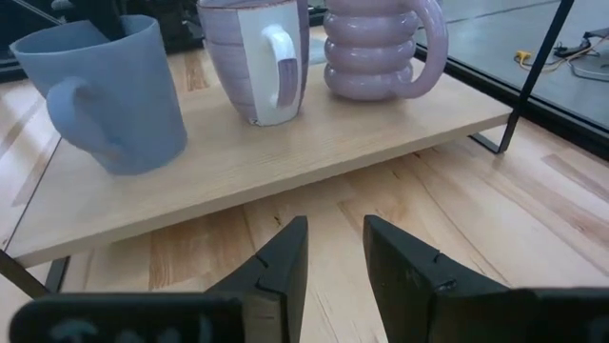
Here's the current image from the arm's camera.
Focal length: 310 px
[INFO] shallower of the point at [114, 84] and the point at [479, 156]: point at [114, 84]
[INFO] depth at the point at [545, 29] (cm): 291.2
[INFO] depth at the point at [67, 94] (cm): 17.8
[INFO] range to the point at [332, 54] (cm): 29.0
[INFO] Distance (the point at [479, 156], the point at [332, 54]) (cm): 17.3
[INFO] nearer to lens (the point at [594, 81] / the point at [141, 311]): point at [141, 311]
